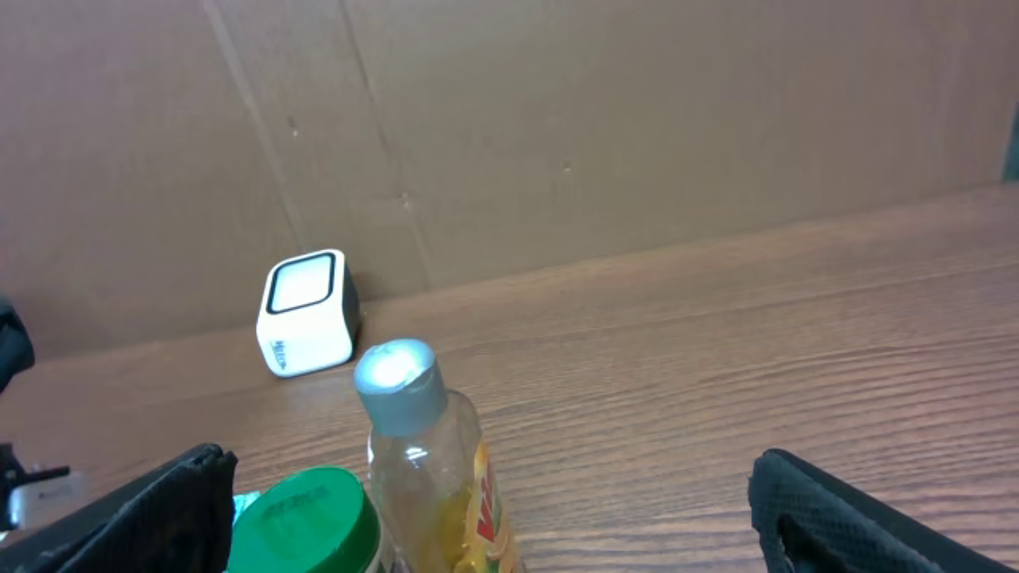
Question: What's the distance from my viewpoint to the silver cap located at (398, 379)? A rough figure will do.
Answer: approx. 7in

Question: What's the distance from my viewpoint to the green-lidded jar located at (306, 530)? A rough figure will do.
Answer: approx. 9in

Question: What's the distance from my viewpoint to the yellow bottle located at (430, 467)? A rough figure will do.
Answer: approx. 8in

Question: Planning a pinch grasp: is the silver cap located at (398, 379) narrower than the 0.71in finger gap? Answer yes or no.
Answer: no

